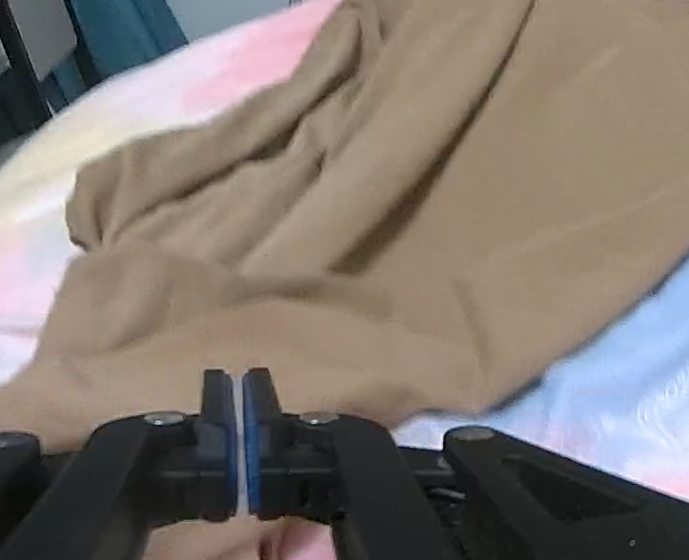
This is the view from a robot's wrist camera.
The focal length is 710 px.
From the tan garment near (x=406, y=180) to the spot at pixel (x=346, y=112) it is 9 cm.
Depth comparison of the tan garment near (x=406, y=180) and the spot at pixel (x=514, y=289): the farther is the tan garment near (x=406, y=180).
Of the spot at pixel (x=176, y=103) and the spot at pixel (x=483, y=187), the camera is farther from the spot at pixel (x=176, y=103).
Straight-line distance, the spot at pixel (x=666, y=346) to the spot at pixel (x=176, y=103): 46 cm.
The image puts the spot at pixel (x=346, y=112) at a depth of 41 cm.
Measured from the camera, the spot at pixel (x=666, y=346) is 24 cm away.
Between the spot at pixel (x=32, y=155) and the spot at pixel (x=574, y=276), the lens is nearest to the spot at pixel (x=574, y=276).
